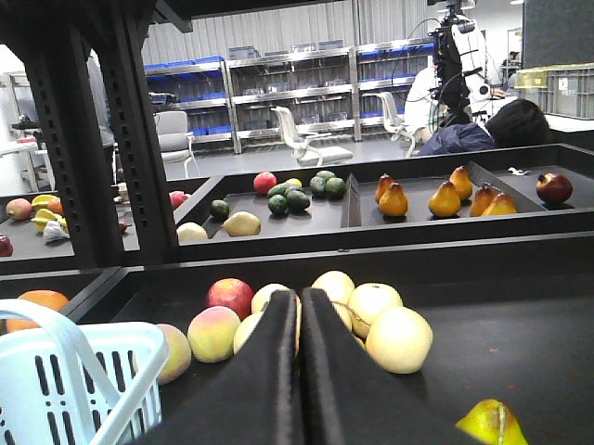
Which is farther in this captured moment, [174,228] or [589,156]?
[589,156]

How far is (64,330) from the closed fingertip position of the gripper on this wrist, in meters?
0.24

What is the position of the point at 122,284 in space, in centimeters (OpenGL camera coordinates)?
(-30.5, -13.2, -81.1)

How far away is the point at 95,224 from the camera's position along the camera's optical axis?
889 millimetres

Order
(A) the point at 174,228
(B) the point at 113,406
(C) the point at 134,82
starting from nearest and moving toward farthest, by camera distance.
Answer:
1. (B) the point at 113,406
2. (C) the point at 134,82
3. (A) the point at 174,228

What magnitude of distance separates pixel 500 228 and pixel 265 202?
0.76 m

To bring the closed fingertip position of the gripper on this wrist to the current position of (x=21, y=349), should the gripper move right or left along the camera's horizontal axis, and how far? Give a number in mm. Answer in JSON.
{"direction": "left", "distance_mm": 276}

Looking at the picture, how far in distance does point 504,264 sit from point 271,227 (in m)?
0.59

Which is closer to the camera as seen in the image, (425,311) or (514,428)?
(514,428)

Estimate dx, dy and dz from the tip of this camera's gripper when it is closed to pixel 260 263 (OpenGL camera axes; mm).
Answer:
(-64, -68, -702)

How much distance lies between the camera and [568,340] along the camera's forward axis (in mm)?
611

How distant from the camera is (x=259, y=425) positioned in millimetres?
61

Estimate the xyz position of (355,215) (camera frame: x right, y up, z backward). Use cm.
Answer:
(15.5, -1.6, -117.9)

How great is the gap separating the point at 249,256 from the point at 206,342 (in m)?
0.32

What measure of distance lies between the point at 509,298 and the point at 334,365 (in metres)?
0.75

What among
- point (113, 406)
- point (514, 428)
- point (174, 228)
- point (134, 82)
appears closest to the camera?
point (113, 406)

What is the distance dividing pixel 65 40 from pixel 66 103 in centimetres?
11.0

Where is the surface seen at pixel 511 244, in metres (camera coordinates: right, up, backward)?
(0.366, -0.059, -0.782)

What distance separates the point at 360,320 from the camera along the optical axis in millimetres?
628

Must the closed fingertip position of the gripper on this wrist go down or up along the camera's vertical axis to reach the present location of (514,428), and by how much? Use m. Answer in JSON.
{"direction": "down", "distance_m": 0.153}

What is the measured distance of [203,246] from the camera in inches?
36.65

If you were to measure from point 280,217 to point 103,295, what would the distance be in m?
0.61

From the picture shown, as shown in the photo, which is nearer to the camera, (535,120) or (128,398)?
(128,398)

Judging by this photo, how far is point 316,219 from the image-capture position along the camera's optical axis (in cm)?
124.3

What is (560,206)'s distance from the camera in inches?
44.69

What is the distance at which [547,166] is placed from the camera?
1526 millimetres

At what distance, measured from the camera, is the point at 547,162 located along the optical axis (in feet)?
5.03
